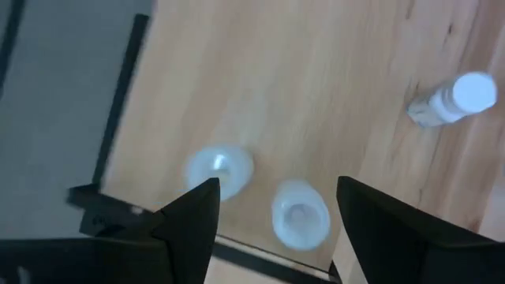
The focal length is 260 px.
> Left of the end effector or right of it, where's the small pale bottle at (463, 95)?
Right.
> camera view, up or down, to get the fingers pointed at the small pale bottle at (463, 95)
Up.
